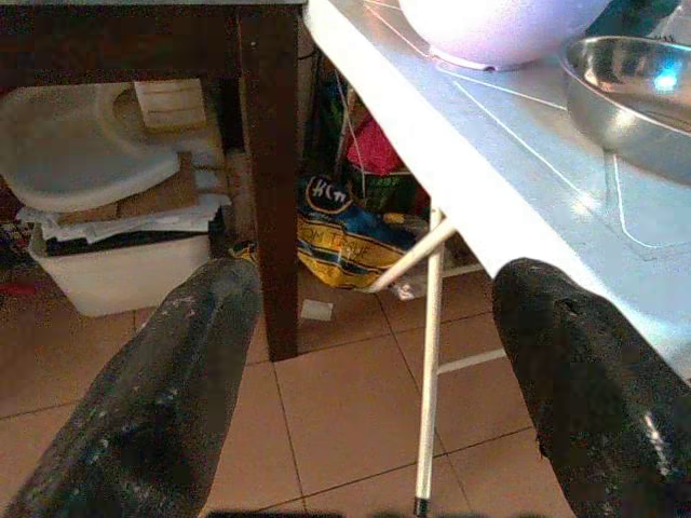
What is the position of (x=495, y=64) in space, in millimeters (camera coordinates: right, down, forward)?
(92, -124, 276)

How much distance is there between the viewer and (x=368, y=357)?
2.988ft

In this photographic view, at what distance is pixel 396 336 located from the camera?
3.123 feet

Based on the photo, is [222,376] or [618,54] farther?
[618,54]

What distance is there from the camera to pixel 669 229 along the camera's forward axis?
0.18 metres

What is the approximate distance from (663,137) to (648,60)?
0.11m

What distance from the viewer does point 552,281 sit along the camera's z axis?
3.33 inches

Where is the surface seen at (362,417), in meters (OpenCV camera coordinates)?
(0.025, 0.295, 0.826)

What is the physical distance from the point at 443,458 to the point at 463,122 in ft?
2.32

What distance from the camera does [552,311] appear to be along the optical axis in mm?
77

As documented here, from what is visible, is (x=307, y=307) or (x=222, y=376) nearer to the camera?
(x=222, y=376)

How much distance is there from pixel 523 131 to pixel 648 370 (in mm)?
197

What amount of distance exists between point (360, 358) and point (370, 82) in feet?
2.21

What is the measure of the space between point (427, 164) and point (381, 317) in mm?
748

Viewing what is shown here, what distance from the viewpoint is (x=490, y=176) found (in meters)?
0.20

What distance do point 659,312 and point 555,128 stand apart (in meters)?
0.13

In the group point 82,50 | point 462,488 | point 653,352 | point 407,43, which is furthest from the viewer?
point 462,488

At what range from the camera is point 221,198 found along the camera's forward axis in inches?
33.11

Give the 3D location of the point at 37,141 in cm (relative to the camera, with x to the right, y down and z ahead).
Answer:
(-60.3, -23.0, 84.6)

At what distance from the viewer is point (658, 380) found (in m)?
0.06

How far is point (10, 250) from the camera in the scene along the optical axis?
37.45 inches

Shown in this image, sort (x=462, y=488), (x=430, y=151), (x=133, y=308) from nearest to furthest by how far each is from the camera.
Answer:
(x=430, y=151), (x=462, y=488), (x=133, y=308)

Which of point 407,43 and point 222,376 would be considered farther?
point 407,43
